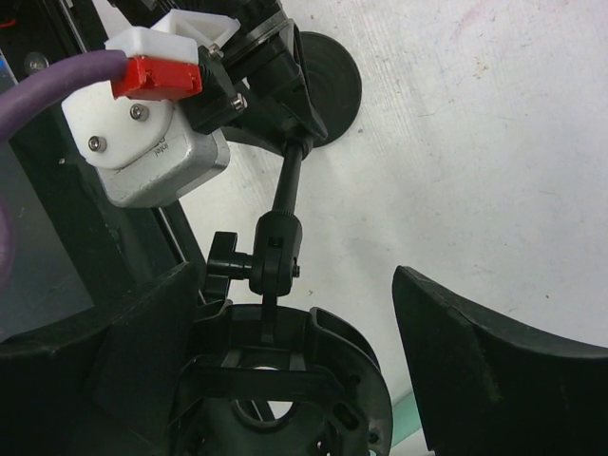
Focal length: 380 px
Question: Give me the range from the camera to the surface at (x=363, y=131). Give it in cm. Leave out the unit.
Answer: 39.1

Question: The surface at (x=522, y=47) — depth? Give it in cm. Leave out the unit.
Answer: 35.3

Question: What distance is the surface at (x=175, y=115) from the camera at? Give it in cm. Leave out the unit.
Answer: 11.5

